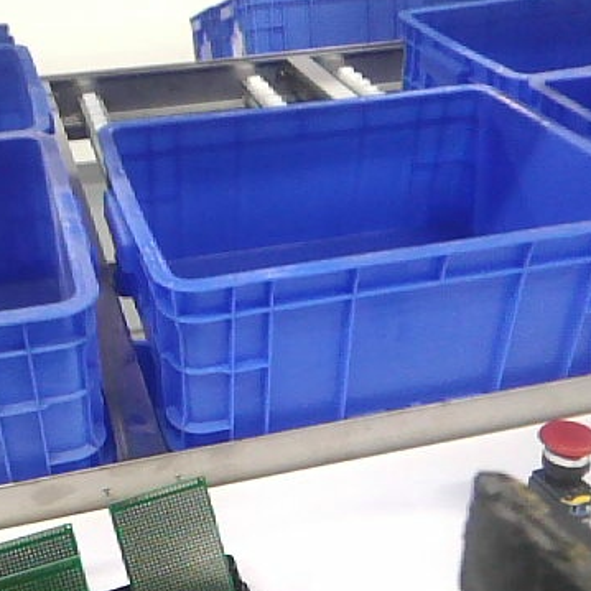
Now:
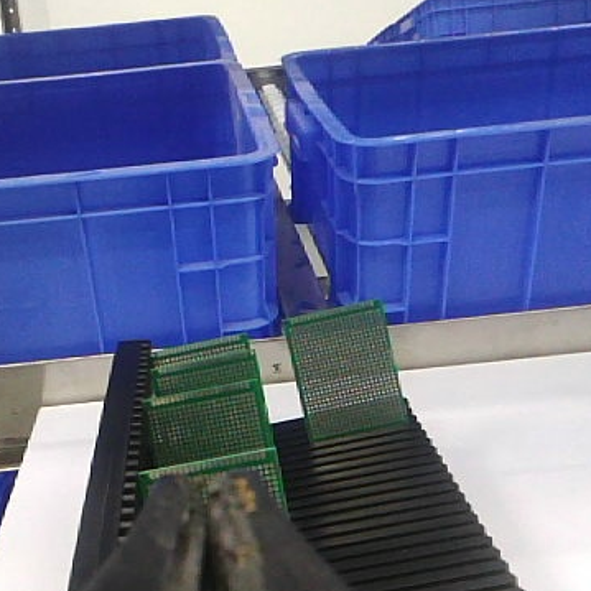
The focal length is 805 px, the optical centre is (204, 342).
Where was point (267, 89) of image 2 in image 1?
[89, 102]
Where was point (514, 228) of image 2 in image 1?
[328, 348]
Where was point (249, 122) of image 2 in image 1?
[66, 248]
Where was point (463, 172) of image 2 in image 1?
[279, 306]
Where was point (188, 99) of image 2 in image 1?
[0, 173]
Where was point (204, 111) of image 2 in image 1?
[19, 184]
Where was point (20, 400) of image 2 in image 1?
out of view
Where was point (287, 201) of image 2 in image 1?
[112, 269]
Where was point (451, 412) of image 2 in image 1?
[276, 541]
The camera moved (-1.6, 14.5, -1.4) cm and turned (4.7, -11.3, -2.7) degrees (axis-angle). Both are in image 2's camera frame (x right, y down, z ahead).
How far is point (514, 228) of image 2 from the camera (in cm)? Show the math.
Match in image 1: (328, 348)
Lens distortion: small
Corrected for the turn = (328, 348) rotated by (-4.7, 11.3, 2.7) degrees = (497, 427)
Parallax in y = 427 - 228 = 199 px
Pixels from centre = 427 - 342 = 85 px
Depth = (focal length * move down - pixels from centre * move ahead) / parallax = (805 * 14.5 - 85 * (-1.4)) / 199 = (11672.5 - (-119)) / 199 = 11791.5 / 199 = 59.3 cm
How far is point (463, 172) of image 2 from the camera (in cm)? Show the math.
Match in image 1: (279, 306)
Lens distortion: small
Corrected for the turn = (279, 306) rotated by (-4.7, 11.3, 2.7) degrees = (444, 380)
Parallax in y = 380 - 172 = 208 px
Pixels from centre = 380 - 342 = 38 px
Depth = (focal length * move down - pixels from centre * move ahead) / parallax = (805 * 14.5 - 38 * (-1.4)) / 208 = (11672.5 - (-53.2)) / 208 = 11725.7 / 208 = 56.4 cm
